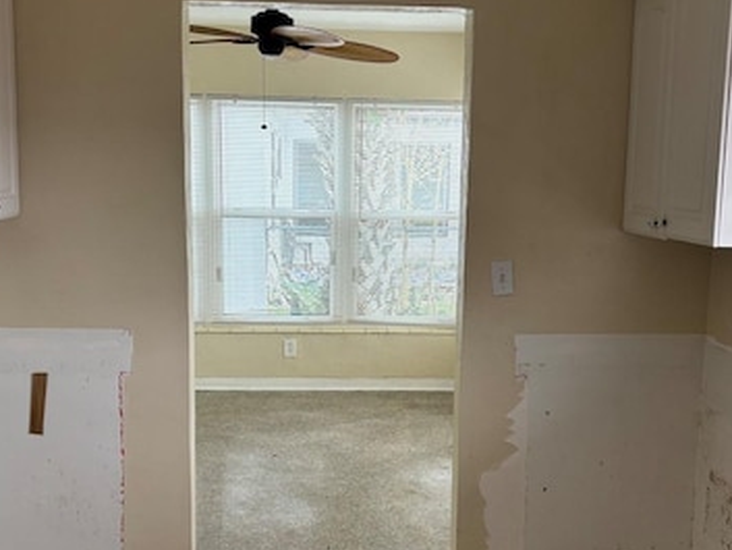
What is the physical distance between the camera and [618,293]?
2.86 meters

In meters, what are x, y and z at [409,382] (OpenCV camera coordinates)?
(0.31, 0.78, 6.09)

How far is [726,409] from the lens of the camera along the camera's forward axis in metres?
2.71

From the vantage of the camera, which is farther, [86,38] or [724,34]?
[86,38]

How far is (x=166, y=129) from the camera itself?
2719 mm

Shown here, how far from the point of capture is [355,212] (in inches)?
236

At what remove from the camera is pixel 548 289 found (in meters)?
2.85

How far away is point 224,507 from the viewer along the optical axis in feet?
13.0

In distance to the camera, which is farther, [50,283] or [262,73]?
[262,73]

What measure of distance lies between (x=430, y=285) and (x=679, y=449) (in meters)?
3.28

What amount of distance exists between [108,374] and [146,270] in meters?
0.37

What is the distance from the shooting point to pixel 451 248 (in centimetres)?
608

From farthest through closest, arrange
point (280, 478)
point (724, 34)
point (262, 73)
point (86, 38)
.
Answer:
point (262, 73) → point (280, 478) → point (86, 38) → point (724, 34)

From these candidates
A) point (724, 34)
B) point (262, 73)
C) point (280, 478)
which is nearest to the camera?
point (724, 34)

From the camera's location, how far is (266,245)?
6027 mm

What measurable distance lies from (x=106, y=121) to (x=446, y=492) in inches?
96.5

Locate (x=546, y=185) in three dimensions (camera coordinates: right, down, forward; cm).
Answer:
(59, -29, 281)

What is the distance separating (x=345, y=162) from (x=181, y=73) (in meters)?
3.31

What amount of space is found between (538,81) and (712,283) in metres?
0.88

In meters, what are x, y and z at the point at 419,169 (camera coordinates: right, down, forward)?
(0.38, -0.73, 6.03)

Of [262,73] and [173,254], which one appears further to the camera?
[262,73]

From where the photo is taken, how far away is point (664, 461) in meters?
2.93

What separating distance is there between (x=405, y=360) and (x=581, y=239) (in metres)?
3.37
